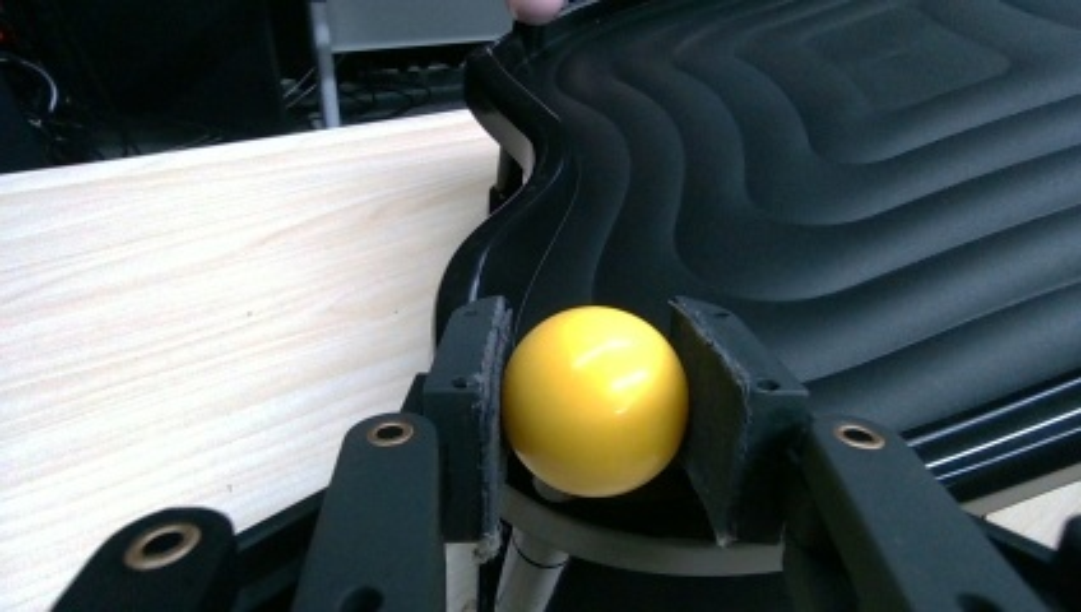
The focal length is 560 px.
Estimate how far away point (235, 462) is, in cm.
21.4
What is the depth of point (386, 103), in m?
1.859
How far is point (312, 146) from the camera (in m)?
0.380
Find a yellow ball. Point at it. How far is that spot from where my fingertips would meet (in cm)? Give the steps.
Where the fingertips would meet: at (587, 343), depth ≈ 11.4 cm
Yellow ball: at (592, 399), depth ≈ 8.3 cm
Ahead = object depth − fingertip depth = 8.3 − 11.4 = -3.1 cm
Right of the fingertips ≈ -0.2 cm
Down from the fingertips ≈ 0.6 cm
Distance = √(ahead² + right² + down²) = √((-3.1)² + (-0.2)² + 0.6²) = 3.2 cm
